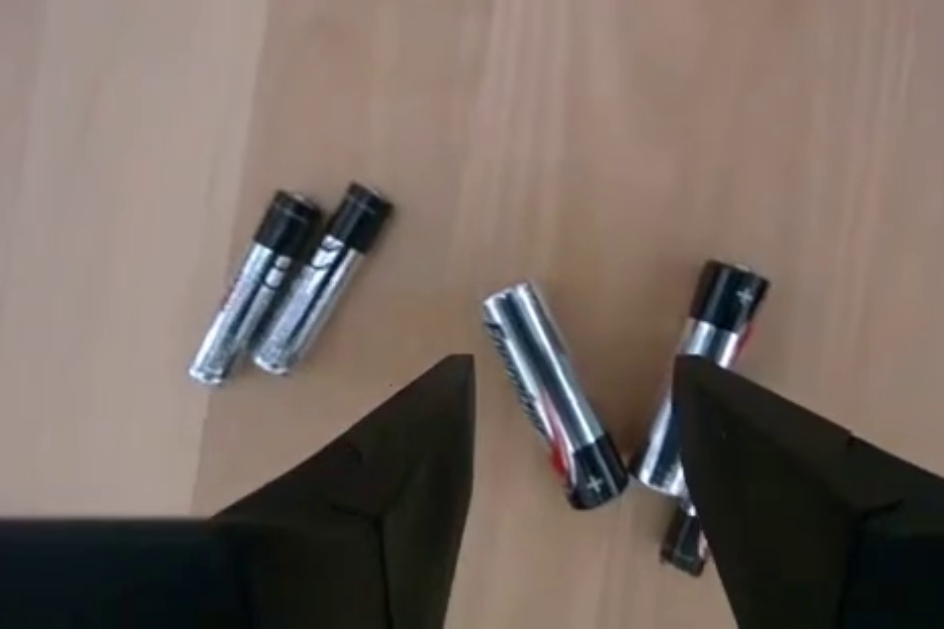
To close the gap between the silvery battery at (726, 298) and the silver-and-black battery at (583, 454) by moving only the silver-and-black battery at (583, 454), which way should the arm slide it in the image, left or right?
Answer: right
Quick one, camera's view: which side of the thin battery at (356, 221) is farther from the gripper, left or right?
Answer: left
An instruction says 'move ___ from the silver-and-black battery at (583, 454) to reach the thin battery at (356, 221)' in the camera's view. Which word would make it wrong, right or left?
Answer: right
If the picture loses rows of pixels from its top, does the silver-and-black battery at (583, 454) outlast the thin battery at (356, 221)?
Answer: yes
